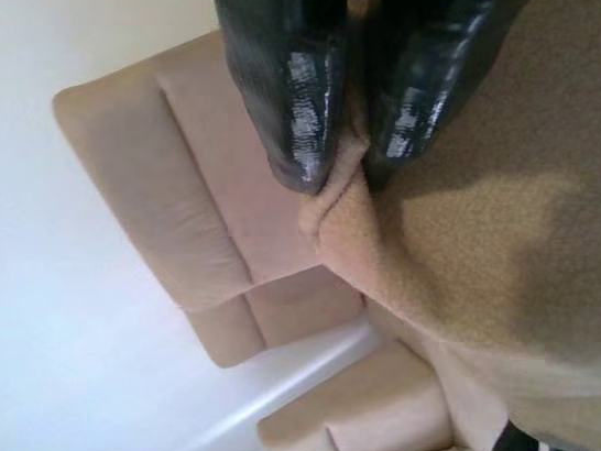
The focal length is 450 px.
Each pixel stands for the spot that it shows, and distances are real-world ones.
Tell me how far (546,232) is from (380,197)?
0.110 ft

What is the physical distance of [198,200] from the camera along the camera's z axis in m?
0.815

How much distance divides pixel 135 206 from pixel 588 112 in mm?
806

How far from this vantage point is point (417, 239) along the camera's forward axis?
95 mm

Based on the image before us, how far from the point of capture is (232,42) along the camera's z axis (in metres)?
0.059

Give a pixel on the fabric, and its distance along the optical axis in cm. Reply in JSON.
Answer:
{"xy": [347, 191], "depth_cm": 8.8}

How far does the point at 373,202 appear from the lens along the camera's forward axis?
9.5 centimetres

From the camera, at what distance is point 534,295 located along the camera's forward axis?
0.089 m

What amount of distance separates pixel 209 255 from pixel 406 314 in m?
0.762

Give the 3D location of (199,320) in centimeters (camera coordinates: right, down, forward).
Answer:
(-22.6, 21.3, 100.4)

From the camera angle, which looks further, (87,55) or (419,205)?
(87,55)

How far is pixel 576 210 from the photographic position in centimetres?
8.7

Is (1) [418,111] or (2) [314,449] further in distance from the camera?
(2) [314,449]

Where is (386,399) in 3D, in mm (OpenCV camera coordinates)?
(180, 364, 940)

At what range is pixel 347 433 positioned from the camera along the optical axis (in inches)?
36.89

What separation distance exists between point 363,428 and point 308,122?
0.992 m

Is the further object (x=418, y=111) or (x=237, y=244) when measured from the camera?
(x=237, y=244)

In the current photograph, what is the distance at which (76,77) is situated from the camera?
878 millimetres
